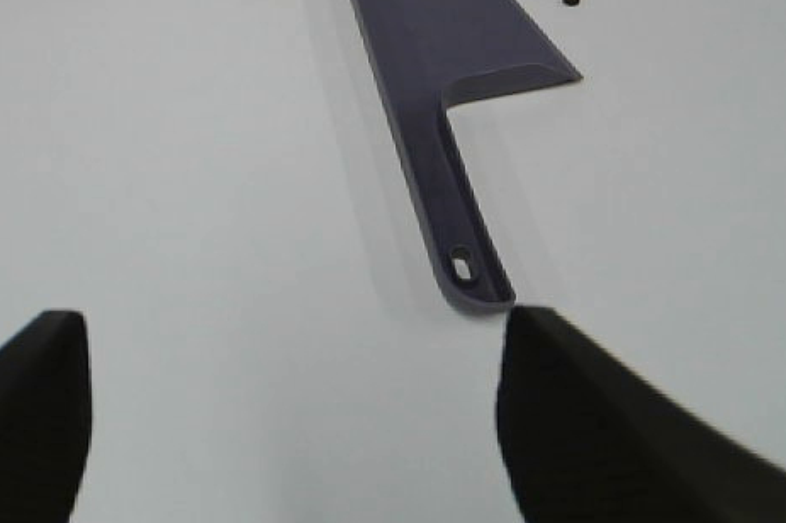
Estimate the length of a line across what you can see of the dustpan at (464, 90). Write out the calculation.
True size ≈ 11.5 cm
Endpoints: (387, 114), (565, 60)
Apparent size = √((565 - 387)² + (114 - 60)²) = 186 px
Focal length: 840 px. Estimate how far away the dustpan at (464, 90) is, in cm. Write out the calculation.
Distance = focal length · true size / apparent size = 840 · 11.5 / 186 = 51.9 cm
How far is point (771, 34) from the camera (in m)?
0.509
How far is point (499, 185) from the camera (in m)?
0.453
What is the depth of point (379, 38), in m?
0.532
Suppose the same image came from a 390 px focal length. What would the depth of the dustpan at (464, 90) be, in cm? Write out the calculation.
Distance = focal length · true size / apparent size = 390 · 11.5 / 186 = 24.1 cm
